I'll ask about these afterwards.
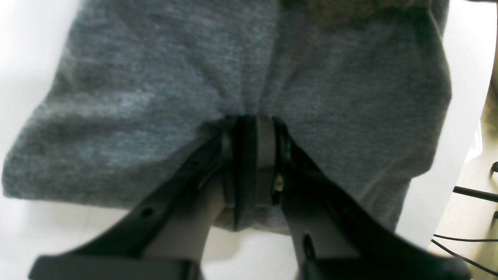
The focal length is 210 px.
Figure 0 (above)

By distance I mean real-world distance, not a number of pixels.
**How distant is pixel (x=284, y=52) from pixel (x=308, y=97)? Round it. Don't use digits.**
three centimetres

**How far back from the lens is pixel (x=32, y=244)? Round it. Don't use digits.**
ten centimetres

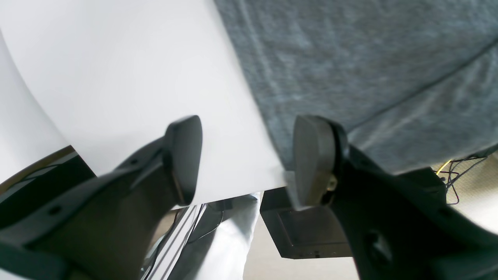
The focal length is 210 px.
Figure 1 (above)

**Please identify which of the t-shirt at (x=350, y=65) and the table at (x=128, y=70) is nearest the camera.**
the t-shirt

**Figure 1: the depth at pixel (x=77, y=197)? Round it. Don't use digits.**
six centimetres

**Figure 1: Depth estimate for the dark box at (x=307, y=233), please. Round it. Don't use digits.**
sixty-nine centimetres

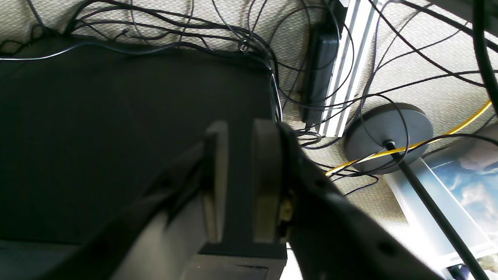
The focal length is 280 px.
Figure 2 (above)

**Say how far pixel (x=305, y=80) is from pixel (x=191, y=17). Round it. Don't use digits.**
twenty-six centimetres

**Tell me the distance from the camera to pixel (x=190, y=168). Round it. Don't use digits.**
nine centimetres

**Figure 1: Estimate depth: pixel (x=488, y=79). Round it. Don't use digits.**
fifteen centimetres

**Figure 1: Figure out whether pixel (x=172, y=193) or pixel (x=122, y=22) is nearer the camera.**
pixel (x=172, y=193)

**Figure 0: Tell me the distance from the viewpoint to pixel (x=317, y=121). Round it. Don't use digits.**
twelve centimetres

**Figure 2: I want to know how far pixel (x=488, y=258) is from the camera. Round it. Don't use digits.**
sixty-one centimetres

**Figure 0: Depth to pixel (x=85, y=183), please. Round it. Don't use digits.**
ten centimetres

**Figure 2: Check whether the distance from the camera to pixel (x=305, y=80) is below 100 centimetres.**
yes

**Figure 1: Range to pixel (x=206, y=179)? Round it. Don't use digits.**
twenty-six centimetres

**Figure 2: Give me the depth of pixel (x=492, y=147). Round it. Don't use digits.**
sixty-five centimetres

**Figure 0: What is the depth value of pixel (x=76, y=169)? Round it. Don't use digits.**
ten centimetres

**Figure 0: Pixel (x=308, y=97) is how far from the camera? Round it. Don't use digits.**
twelve centimetres

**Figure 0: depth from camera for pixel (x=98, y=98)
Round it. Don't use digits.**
nine centimetres

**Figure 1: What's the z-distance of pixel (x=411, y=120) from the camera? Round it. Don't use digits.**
seventeen centimetres

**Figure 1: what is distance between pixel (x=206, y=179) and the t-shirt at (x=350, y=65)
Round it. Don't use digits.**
nineteen centimetres

